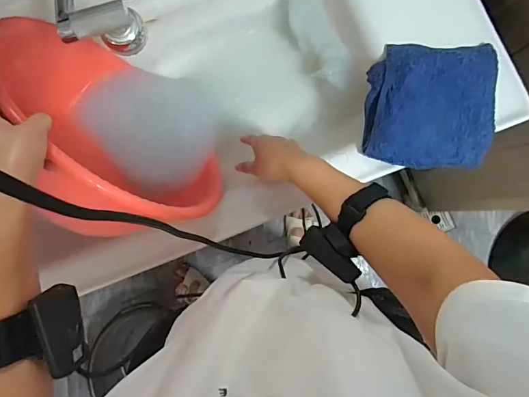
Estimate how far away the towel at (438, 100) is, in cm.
58.3
